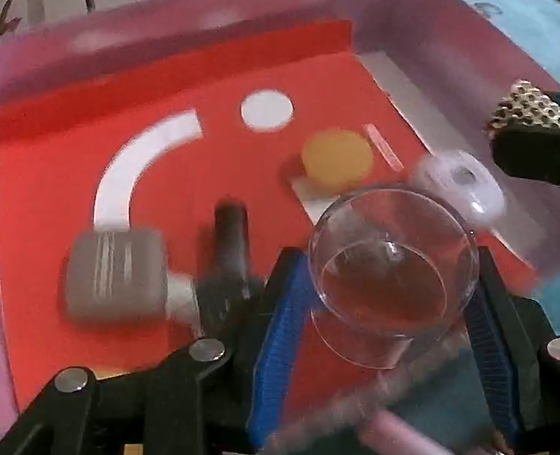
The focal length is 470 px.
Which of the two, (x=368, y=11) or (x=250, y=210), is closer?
(x=250, y=210)

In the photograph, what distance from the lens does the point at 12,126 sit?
0.252 metres

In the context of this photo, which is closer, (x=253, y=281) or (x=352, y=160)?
(x=253, y=281)

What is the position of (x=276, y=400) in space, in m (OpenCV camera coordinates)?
(-0.002, 0.034, 0.087)

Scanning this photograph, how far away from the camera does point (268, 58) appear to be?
293 millimetres

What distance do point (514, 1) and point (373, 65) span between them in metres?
0.218

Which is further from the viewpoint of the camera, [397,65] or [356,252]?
[397,65]

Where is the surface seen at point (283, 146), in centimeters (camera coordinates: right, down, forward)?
(0.2, -4.7, 27.0)

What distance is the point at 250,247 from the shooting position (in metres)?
0.233

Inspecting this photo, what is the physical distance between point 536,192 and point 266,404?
236mm

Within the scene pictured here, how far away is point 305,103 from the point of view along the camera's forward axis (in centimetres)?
28.7

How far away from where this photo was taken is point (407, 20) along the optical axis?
1.000 feet

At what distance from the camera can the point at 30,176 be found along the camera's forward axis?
25.0cm

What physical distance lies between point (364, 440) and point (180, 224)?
13.6cm

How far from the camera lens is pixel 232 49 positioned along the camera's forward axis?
0.279 metres

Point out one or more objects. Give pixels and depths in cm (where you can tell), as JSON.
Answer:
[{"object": "clear glass cup", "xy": [393, 272]}, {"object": "black bottle", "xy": [227, 257], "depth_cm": 21.0}, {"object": "grey case", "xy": [113, 287], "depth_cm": 19.8}, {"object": "red floor", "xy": [45, 188], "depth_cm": 24.7}, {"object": "orange disc", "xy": [337, 158], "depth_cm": 24.3}]

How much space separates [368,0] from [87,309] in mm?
268

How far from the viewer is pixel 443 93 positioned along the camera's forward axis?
0.972 feet
